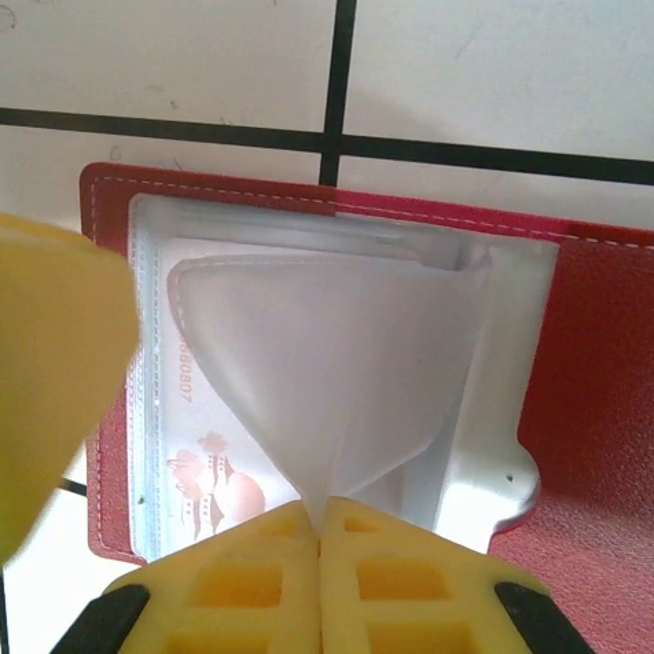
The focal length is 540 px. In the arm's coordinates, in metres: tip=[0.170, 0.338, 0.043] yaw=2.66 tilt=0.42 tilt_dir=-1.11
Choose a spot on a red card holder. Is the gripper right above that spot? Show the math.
Red card holder: pixel (632, 427)
Going straight down, the gripper lands at: (352, 475)
Error right in the picture: about 0.051 m
Error up in the picture: about 0.012 m
Picture right, in the arm's axes = (cos(yaw), sin(yaw)) = (cos(2.66), sin(2.66)) = (-0.886, 0.463)
Picture up, in the arm's axes = (-sin(yaw), cos(yaw)) = (-0.463, -0.886)
Move = error right * picture right + error up * picture up = 0.051 * (-0.886, 0.463) + 0.012 * (-0.463, -0.886) = (-0.051, 0.013) m
New position = tip + move = (0.170, 0.338) + (-0.051, 0.013) = (0.119, 0.351) m
Distance to move = sqrt((-0.051)^2 + 0.013^2) = 0.053 m
Lined up (within 0.02 m)? 0.053 >= 0.02, so no
